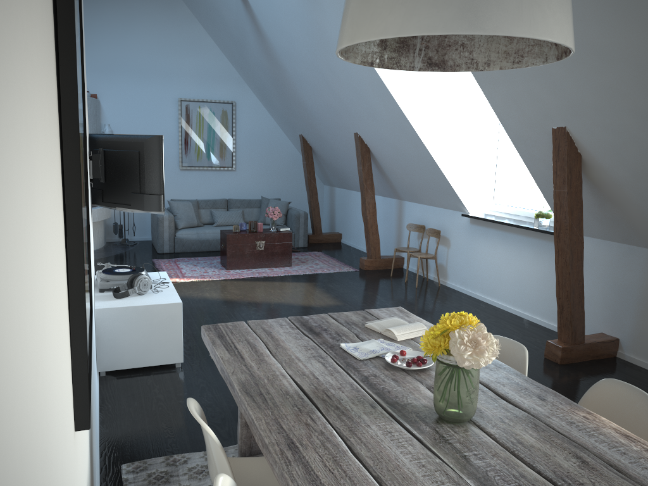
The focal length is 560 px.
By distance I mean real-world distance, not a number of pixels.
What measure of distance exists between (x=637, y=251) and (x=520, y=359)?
2592 mm

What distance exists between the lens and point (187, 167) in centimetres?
966

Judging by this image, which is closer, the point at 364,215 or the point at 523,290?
the point at 523,290

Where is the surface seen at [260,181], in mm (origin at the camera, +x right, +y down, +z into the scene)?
(-1159, -1124, 10225)

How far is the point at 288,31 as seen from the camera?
6810mm

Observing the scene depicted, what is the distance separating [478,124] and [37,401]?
636 centimetres

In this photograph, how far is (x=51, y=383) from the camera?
652 mm

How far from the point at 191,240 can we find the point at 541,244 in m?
5.24

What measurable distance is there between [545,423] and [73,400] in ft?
4.90

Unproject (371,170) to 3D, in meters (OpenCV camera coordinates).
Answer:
(0.64, -0.98, 7.56)

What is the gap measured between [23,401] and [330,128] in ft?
25.9

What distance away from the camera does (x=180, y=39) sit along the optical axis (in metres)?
9.31

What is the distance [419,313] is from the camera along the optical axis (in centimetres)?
580

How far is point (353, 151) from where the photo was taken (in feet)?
26.5

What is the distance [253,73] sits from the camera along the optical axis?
9097 mm

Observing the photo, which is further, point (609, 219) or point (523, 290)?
point (523, 290)

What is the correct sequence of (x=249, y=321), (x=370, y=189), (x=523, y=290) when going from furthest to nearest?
(x=370, y=189) > (x=523, y=290) > (x=249, y=321)

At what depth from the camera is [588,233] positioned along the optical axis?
491cm

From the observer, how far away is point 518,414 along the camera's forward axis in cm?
192

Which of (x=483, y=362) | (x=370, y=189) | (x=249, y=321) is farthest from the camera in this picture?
(x=370, y=189)

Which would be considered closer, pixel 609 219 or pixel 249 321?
pixel 249 321

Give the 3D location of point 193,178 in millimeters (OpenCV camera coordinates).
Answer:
(-2265, -1119, 9773)

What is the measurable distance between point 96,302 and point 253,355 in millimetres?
2157
